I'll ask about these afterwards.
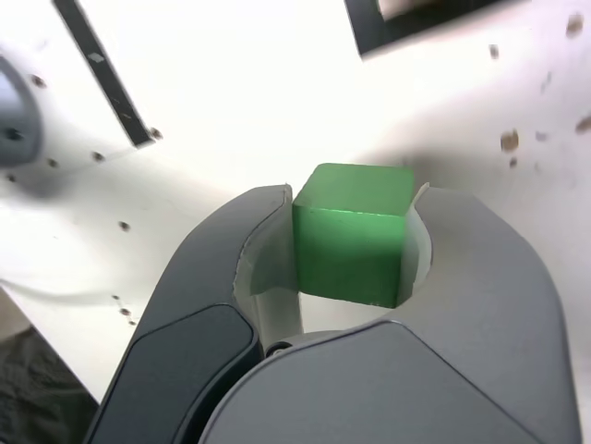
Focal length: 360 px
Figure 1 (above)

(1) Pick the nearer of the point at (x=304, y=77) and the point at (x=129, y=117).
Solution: point at (x=304, y=77)
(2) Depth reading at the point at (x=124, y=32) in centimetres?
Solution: 25.0
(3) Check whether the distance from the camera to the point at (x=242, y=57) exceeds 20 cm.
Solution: Yes.
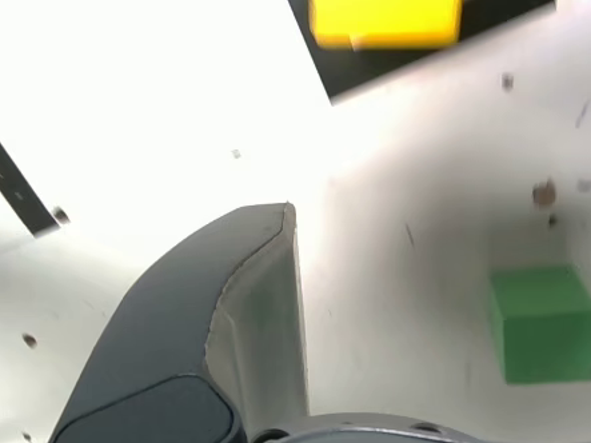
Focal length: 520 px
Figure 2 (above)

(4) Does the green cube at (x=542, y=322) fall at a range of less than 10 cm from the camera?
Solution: No.
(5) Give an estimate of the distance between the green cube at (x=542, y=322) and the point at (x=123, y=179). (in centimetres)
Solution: 21.6
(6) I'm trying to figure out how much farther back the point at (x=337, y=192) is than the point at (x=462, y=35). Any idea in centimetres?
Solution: 3.8
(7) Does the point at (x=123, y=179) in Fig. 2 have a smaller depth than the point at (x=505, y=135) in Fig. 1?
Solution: No.
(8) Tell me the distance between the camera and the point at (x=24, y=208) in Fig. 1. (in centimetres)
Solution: 35.6
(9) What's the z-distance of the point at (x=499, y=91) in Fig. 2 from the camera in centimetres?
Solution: 22.8
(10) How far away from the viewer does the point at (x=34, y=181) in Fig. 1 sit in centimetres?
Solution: 33.6
